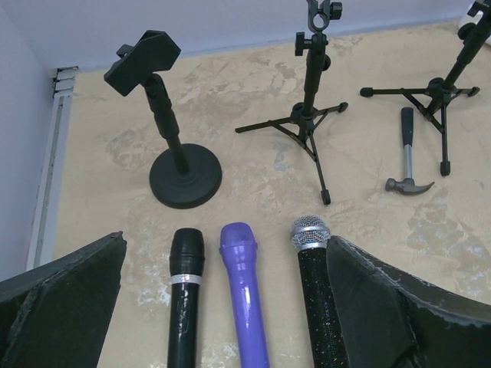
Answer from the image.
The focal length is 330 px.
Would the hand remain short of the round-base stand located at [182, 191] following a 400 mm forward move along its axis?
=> no
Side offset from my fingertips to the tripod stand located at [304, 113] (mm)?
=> 94 mm to the right
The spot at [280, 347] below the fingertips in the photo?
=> yes
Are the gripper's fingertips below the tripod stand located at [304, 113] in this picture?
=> yes
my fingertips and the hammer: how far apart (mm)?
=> approximately 399 mm
